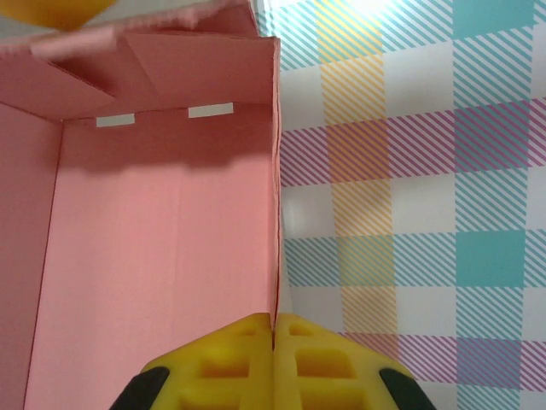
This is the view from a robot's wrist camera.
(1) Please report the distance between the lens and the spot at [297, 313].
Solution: about 23.4 inches
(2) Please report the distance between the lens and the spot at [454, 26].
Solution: about 16.9 inches
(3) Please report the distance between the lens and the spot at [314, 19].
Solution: about 18.6 inches
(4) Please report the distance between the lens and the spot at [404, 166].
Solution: about 19.2 inches
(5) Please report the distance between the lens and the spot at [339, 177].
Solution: about 20.3 inches
